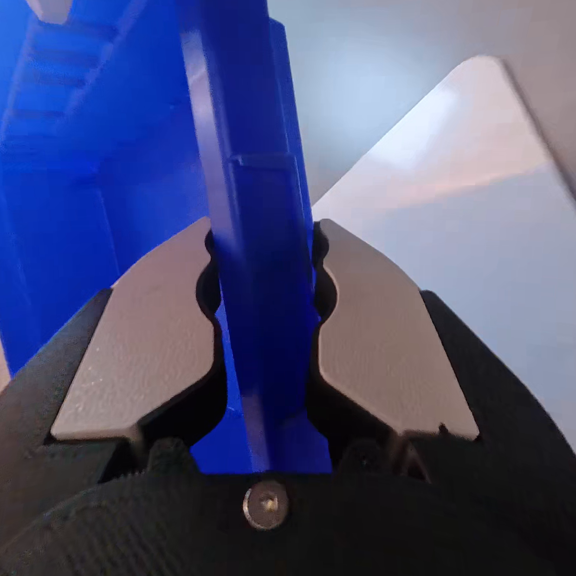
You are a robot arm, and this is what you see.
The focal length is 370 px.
Question: camera to the whiteboard @ (499, 262) distance pls
Answer: about 8 inches

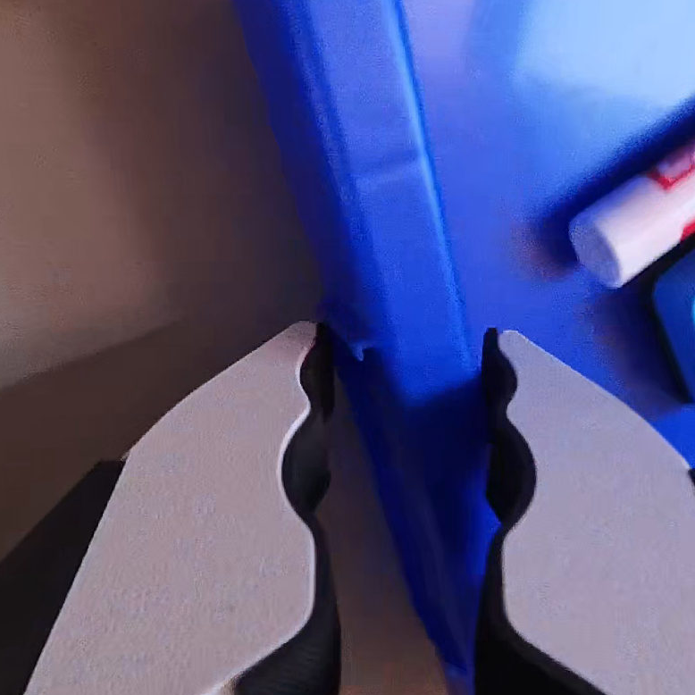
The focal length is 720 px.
Question: camera to the spot at pixel (596, 501) distance pls
Answer: about 3 inches

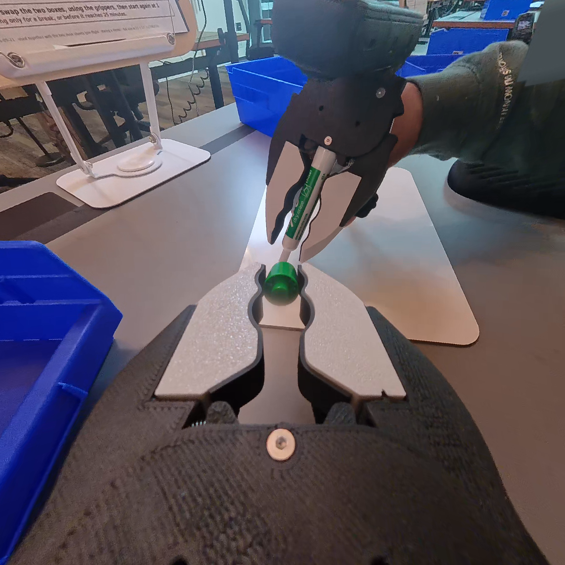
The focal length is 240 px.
Question: camera to the marker @ (302, 198) distance pls
Answer: about 8 inches

